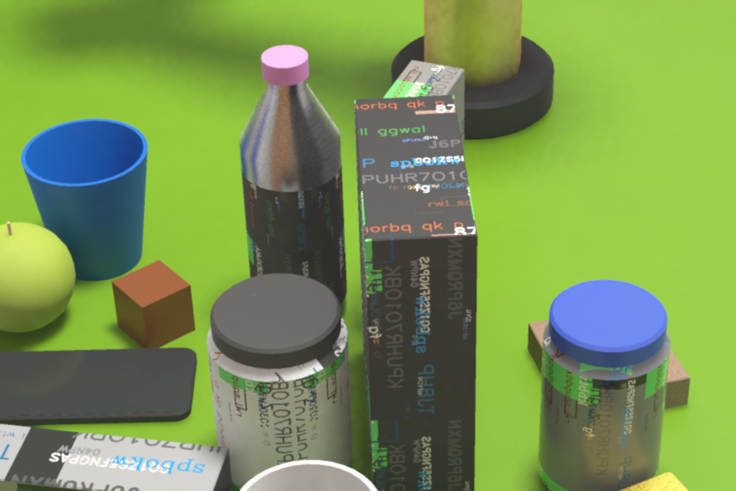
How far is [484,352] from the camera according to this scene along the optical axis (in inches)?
45.93

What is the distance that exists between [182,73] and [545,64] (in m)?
0.319

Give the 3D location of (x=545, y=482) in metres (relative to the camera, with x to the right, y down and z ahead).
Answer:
(0.109, 0.146, 1.049)

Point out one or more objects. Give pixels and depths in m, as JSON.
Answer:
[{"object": "bottle", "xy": [294, 179], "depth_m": 1.110}, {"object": "jar", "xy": [279, 374], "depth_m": 0.992}]

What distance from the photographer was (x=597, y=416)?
99.0cm

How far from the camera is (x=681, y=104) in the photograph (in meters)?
1.427

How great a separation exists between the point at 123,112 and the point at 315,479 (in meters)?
0.573

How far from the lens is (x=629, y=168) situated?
4.427ft

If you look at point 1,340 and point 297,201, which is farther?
point 1,340

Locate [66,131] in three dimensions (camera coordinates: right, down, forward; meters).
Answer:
(-0.221, -0.083, 1.252)

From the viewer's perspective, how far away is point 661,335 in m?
0.978

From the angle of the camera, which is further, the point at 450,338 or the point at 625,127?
the point at 625,127

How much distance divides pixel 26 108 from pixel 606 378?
66.8 centimetres

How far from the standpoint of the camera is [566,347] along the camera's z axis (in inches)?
38.56

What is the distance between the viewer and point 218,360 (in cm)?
100.6

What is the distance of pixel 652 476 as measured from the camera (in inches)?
40.89

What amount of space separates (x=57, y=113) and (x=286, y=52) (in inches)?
15.84

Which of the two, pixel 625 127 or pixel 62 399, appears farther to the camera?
pixel 625 127
